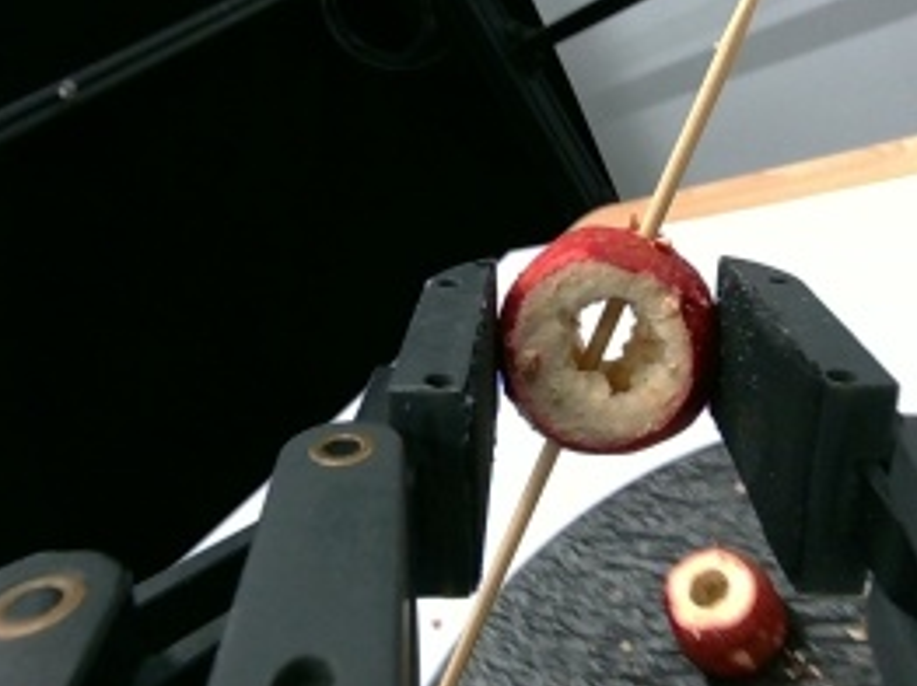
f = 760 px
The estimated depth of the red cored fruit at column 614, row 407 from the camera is 0.09 metres.
